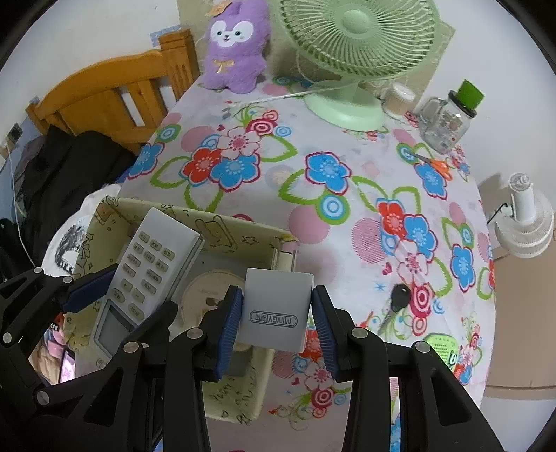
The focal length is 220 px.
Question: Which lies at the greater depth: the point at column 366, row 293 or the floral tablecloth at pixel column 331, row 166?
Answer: My answer is the floral tablecloth at pixel column 331, row 166.

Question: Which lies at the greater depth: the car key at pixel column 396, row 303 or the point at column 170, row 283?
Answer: My answer is the car key at pixel column 396, row 303.

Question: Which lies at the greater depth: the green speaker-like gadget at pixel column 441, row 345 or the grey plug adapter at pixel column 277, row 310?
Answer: My answer is the green speaker-like gadget.

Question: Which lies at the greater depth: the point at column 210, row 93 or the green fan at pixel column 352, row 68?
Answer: My answer is the point at column 210, row 93.

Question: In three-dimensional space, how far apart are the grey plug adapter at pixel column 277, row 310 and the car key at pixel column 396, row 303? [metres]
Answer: approx 0.208 m

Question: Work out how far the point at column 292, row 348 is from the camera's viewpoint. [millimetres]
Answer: I'd estimate 106 mm.

